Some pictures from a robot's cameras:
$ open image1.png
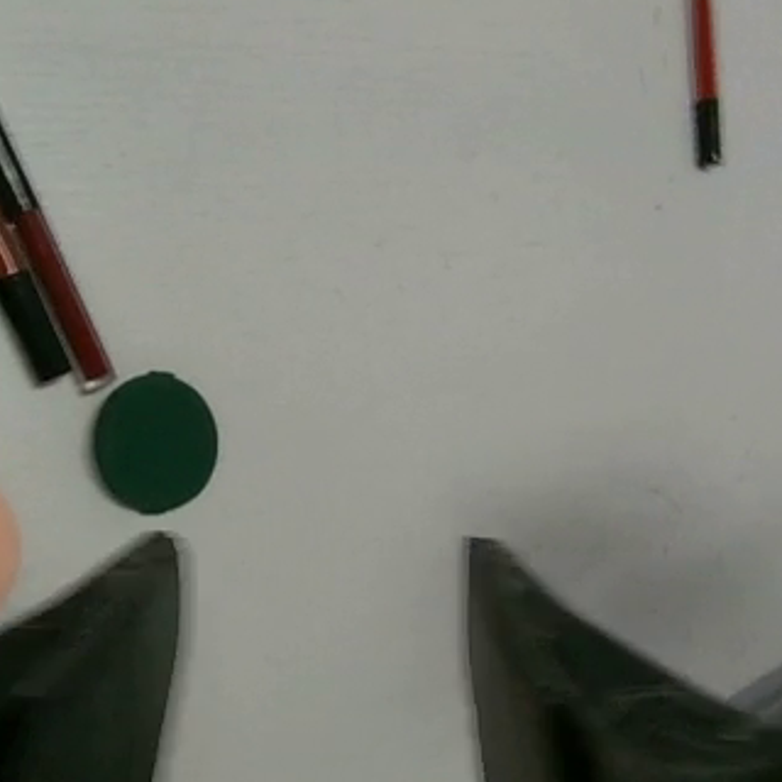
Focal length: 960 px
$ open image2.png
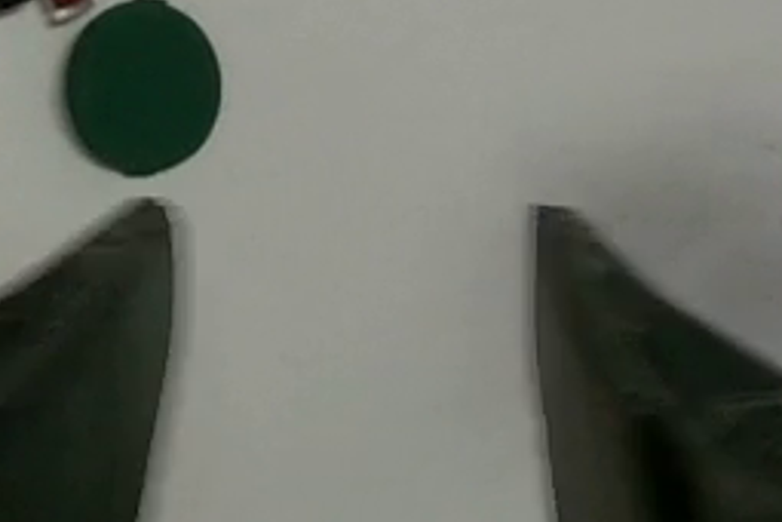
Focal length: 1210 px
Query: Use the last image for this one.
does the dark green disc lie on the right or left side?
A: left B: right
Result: A
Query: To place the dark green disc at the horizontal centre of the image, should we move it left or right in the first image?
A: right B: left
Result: A
